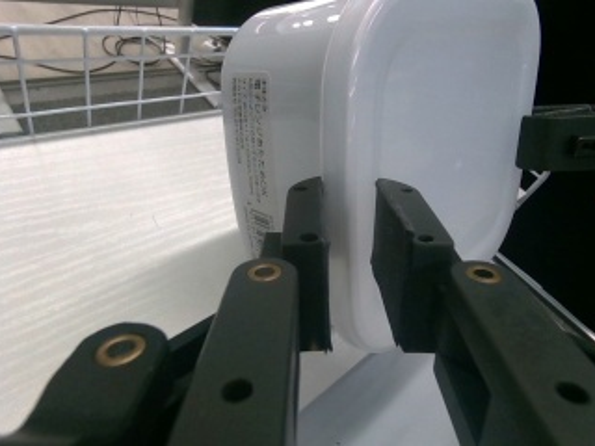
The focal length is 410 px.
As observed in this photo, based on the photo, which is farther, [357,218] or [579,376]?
[357,218]

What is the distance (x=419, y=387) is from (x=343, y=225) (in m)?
0.34

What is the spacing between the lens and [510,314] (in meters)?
0.06

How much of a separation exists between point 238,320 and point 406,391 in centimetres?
37.5

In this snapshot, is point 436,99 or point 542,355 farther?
point 436,99

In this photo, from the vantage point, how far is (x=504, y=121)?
172mm

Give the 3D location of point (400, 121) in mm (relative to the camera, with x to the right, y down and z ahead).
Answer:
(37, -36, 143)

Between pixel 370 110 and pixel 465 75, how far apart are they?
64mm

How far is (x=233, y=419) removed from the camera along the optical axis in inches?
1.86

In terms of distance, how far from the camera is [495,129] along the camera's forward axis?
17.2 cm

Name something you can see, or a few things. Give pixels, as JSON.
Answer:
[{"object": "small printed label", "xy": [250, 140]}]

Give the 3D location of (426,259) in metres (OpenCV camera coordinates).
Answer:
(0.027, 0.007, 0.081)

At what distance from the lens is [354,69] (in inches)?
4.32

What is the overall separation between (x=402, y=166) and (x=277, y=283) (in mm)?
95

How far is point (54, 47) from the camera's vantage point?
1.64 m

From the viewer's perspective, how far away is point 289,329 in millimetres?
61

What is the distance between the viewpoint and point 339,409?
356 millimetres

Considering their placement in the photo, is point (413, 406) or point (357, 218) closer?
point (357, 218)
